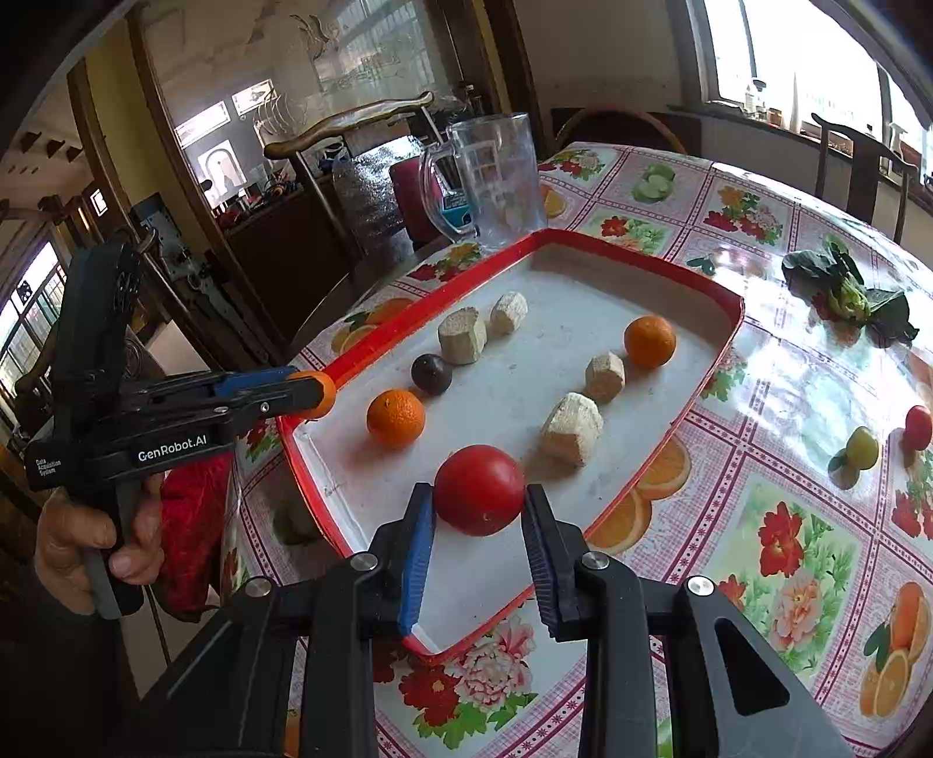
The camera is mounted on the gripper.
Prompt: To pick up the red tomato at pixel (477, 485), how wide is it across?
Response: around 0.030 m

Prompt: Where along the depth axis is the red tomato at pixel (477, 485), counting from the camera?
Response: around 0.111 m

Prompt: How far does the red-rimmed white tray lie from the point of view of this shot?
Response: around 0.286 m

